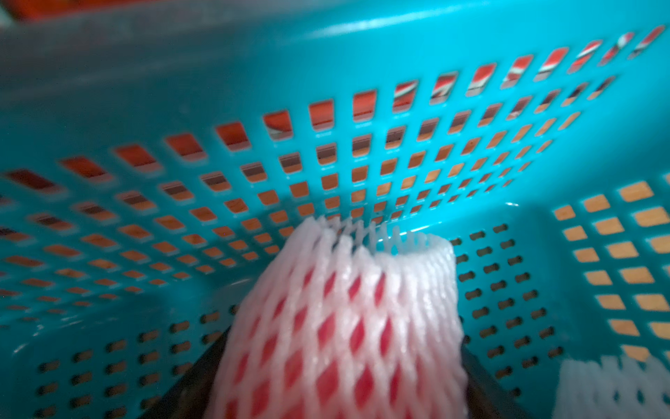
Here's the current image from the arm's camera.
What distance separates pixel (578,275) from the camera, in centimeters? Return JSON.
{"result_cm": 12.2}
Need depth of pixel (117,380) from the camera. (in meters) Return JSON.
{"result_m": 0.112}
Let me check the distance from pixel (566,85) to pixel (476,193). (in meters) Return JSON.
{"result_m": 0.061}
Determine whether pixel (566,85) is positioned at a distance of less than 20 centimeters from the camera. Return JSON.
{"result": true}
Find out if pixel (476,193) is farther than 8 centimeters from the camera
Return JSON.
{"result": true}
